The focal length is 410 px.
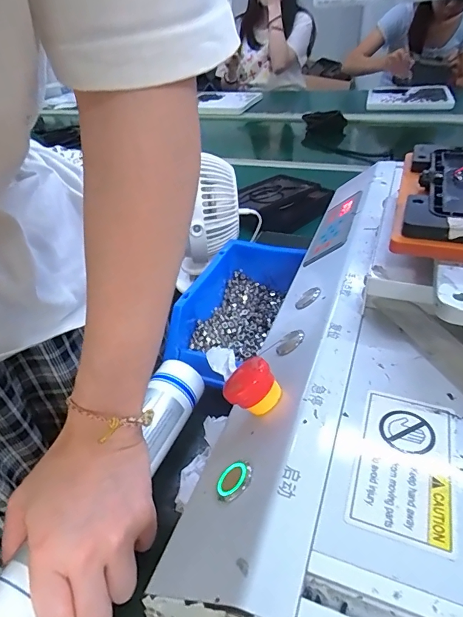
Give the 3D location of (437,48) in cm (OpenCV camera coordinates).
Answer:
(90.5, -114.5, 178.4)

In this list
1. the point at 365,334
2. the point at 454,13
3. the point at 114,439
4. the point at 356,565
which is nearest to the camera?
the point at 356,565

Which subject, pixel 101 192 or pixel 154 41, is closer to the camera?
pixel 154 41

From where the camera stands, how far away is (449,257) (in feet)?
0.692

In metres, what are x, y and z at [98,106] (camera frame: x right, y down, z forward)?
(-0.067, -0.101, 0.203)

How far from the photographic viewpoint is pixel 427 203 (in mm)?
236

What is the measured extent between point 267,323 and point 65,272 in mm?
217

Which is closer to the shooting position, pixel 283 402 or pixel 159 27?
pixel 159 27

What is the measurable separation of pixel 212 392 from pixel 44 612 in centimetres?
20.9

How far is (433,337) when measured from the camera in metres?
0.216

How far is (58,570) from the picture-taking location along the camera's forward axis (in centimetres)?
23.2

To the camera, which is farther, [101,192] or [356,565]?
[101,192]

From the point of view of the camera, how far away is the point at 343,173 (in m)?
1.015

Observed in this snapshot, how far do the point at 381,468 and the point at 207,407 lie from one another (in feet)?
0.810

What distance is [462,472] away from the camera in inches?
6.51

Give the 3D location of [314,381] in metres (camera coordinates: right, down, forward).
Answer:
(0.043, 0.038, 0.208)

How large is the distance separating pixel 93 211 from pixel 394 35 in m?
2.155

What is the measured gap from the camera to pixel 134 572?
0.263 metres

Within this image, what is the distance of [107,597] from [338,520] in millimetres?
174

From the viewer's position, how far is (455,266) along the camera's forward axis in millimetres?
207

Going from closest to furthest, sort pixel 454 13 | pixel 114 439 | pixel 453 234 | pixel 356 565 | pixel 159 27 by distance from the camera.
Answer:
pixel 356 565
pixel 159 27
pixel 453 234
pixel 114 439
pixel 454 13

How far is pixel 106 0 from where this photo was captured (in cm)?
17.4

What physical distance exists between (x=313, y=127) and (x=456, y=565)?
1326 millimetres
